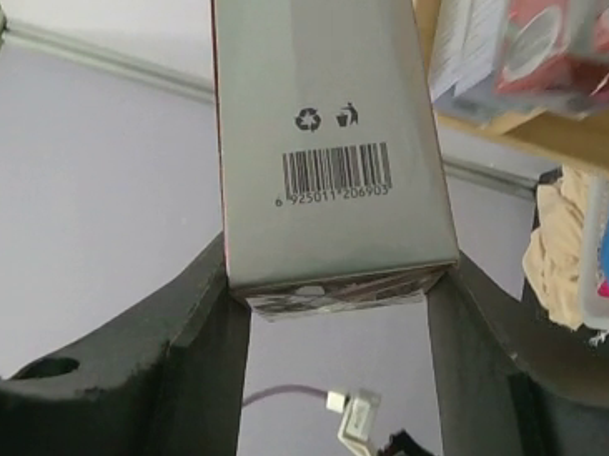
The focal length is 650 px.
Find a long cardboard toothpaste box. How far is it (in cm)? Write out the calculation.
Location: (320, 27)
Edges: (213, 32), (414, 18)
Apparent size = √((414 - 213)² + (32 - 18)²) = 201 px
True size ≈ 3.8 cm
Distance from the camera = focal length × true size / apparent size = 650 × 3.8 / 201 = 12.3 cm
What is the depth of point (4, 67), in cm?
102.3
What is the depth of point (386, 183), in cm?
11.2
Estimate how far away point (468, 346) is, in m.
0.080
